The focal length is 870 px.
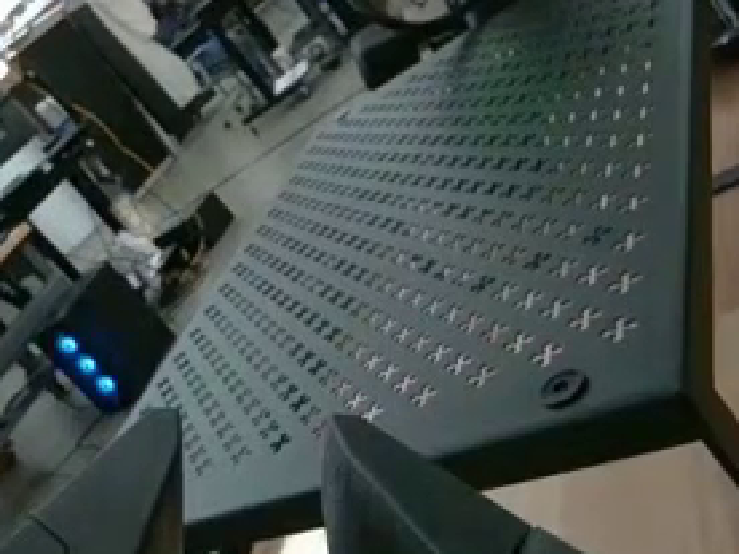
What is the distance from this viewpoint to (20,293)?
324.8 centimetres

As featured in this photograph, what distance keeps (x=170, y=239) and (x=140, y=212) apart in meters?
0.171

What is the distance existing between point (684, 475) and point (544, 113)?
0.143 m

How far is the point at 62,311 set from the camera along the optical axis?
3.132 metres

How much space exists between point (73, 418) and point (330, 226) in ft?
10.622

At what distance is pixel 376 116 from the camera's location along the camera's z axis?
451 mm

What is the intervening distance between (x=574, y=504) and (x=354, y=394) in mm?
160

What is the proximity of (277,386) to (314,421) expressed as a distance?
0.041 metres

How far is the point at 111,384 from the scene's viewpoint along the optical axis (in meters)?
3.206

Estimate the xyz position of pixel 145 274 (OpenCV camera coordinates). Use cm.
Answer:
(-90.3, -1.2, 341.0)

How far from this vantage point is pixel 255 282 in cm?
38.0

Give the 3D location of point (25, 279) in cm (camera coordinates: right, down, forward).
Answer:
(-136.0, 0.8, 325.8)

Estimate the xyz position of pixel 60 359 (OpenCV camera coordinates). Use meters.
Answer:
(-1.180, 0.317, 3.162)

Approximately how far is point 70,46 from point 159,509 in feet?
11.640

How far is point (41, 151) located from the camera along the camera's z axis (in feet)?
10.870

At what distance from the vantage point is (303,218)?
0.408 meters

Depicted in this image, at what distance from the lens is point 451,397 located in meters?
0.212

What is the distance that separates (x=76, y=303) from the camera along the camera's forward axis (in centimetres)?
314.0
